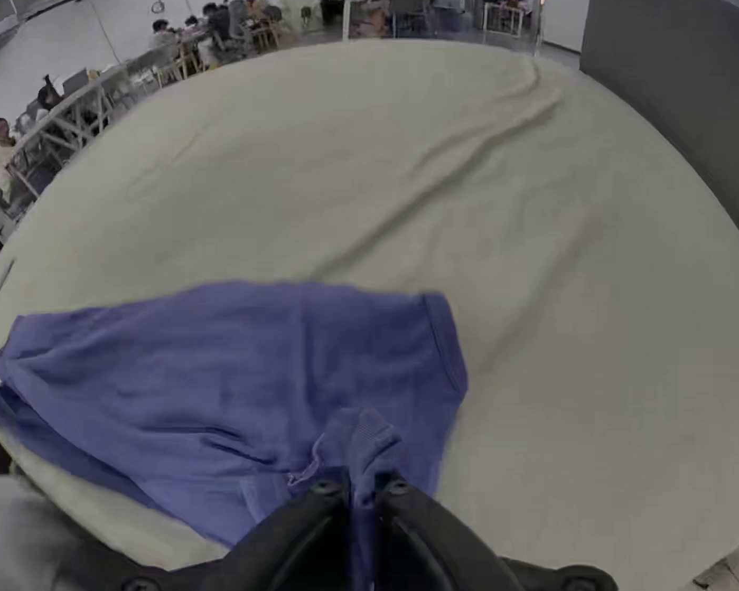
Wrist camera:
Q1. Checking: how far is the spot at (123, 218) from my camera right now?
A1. approximately 332 millimeters

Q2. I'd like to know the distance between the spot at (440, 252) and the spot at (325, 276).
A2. approximately 93 millimeters

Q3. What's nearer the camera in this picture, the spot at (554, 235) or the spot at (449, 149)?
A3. the spot at (554, 235)

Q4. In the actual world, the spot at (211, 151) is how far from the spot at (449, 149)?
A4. approximately 346 millimeters

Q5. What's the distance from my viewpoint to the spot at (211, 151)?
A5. approximately 396 millimeters

